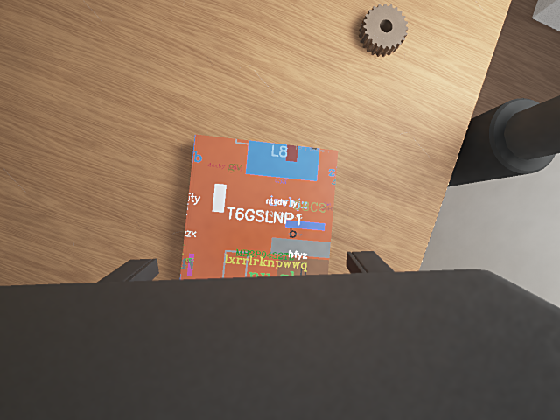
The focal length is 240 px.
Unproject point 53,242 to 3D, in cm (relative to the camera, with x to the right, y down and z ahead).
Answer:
(-24.0, 3.5, 25.2)

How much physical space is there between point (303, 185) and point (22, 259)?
12.02 inches

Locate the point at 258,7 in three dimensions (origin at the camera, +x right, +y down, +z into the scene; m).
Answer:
(-0.025, -0.236, 0.276)

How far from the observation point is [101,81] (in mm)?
260

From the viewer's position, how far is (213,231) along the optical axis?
244 mm

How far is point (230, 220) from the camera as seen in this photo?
0.805ft

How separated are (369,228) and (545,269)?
420 millimetres

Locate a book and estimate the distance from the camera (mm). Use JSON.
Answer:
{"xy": [258, 209], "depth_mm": 248}

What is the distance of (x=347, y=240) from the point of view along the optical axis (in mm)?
277

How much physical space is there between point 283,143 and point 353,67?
0.126 meters

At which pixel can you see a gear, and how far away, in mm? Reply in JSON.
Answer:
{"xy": [388, 24], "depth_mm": 278}

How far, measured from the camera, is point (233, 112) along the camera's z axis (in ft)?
0.888

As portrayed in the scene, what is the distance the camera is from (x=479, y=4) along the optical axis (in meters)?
0.298

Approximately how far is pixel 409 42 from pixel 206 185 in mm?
297

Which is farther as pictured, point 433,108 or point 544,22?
point 544,22

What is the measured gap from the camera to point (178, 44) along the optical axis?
0.268 m

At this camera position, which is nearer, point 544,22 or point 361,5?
point 361,5

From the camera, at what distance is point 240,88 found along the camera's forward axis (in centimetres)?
27.2
